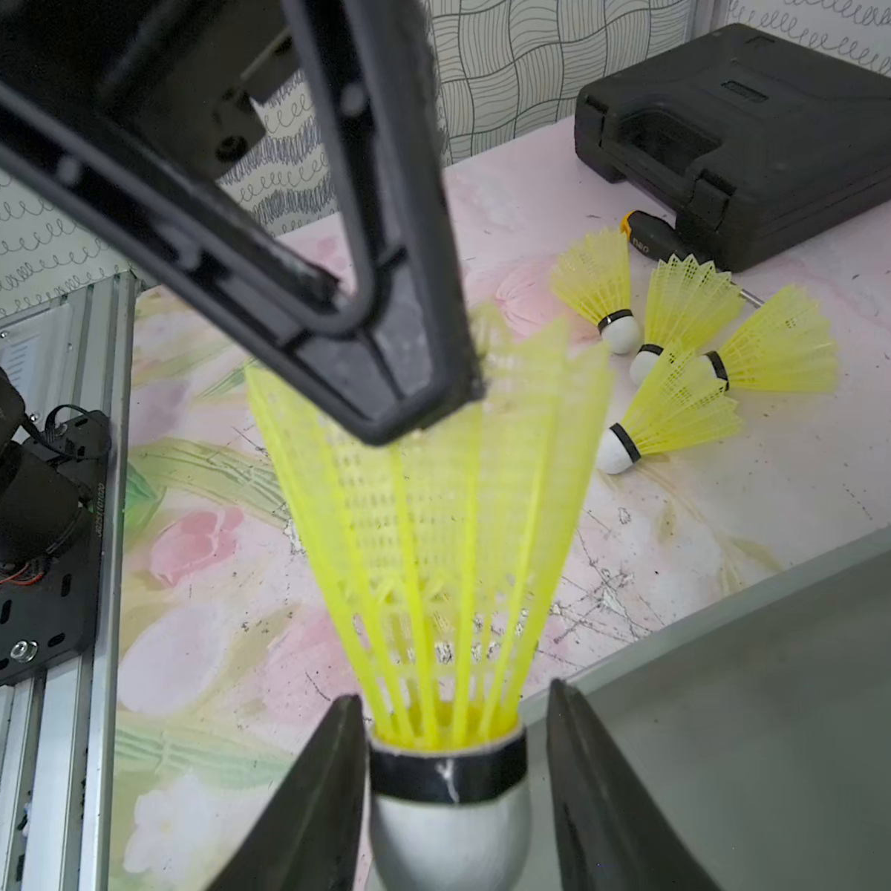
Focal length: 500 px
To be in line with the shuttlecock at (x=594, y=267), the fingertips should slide 9.9 cm right.
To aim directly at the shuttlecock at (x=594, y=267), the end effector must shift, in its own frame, up.
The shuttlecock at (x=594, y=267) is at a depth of 35.7 cm.
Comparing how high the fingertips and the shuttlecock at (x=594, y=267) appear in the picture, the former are lower.
